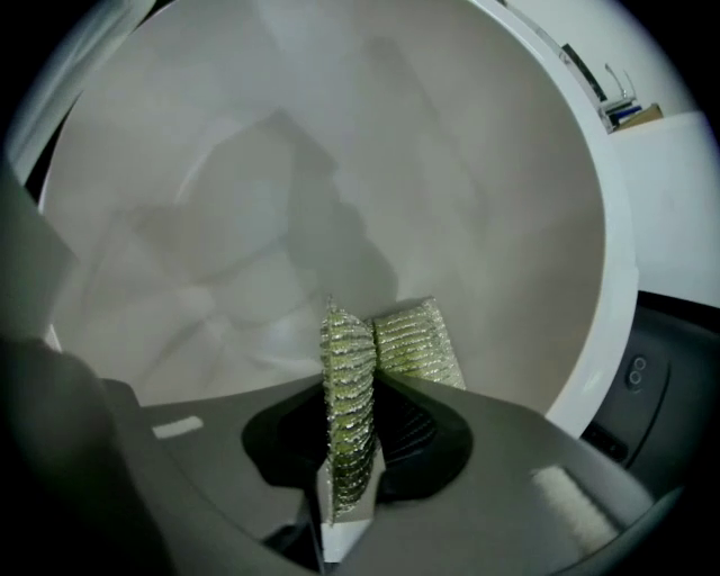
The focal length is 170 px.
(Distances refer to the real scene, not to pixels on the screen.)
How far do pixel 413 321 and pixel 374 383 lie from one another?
0.05m

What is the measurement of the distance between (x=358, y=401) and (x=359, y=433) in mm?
18

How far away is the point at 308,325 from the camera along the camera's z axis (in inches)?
4.08

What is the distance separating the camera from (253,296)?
0.10 meters

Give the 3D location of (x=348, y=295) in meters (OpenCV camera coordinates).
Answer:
(-0.007, 0.005, 0.102)

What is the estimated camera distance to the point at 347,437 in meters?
0.07

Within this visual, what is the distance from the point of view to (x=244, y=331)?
0.330 feet

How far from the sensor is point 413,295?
0.11 metres

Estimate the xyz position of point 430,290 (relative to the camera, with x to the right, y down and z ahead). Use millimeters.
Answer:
(45, 3, 104)

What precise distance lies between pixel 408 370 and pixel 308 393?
0.215 ft

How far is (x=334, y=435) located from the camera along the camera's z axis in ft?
0.22

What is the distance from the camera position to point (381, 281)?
0.335 feet

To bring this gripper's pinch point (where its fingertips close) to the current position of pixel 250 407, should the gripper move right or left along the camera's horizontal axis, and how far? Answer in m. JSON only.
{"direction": "left", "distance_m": 0.038}

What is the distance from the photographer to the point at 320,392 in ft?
0.24

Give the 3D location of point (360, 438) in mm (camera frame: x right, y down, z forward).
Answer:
(0, 78, 70)

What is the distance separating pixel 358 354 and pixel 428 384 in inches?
1.59

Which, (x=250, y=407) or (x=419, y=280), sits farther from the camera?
(x=419, y=280)

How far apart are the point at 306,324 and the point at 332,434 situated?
0.210 feet

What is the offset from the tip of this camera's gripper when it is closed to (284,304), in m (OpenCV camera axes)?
(-0.041, -0.042, -0.005)

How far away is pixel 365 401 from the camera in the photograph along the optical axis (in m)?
0.08

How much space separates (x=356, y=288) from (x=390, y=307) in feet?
0.09

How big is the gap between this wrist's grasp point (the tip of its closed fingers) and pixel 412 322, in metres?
0.05

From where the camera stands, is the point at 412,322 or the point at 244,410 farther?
the point at 412,322
